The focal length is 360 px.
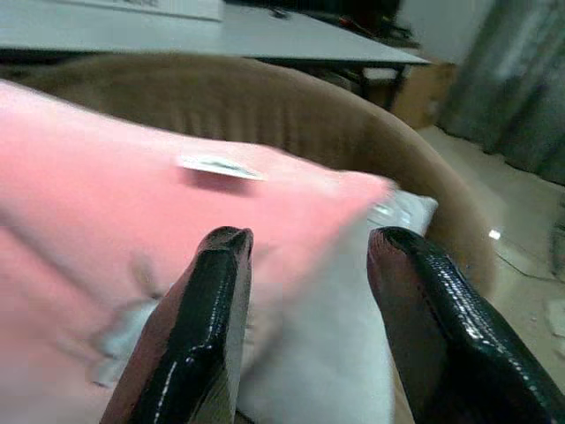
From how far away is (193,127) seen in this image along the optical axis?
0.624m

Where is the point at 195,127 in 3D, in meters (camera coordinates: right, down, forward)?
(-0.148, -0.140, 0.626)

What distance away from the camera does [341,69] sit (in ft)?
3.241

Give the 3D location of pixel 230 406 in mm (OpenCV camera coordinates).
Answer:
(-10, 38, 68)

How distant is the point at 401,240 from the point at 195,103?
1.983 feet

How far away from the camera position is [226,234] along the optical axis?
91 mm

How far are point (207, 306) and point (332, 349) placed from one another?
1.354 ft

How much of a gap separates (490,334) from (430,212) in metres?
0.605

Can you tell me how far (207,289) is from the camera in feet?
0.221

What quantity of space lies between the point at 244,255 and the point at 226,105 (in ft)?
1.993

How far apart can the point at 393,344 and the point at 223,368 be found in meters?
0.047

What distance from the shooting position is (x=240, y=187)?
0.882 feet

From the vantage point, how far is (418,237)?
0.086m

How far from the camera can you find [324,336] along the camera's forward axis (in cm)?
44.3

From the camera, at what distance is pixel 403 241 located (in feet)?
0.275

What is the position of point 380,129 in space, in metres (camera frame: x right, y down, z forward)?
(0.196, -0.155, 0.708)

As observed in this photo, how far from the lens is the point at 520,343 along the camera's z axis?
6.0cm

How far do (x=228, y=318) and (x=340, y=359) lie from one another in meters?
0.416
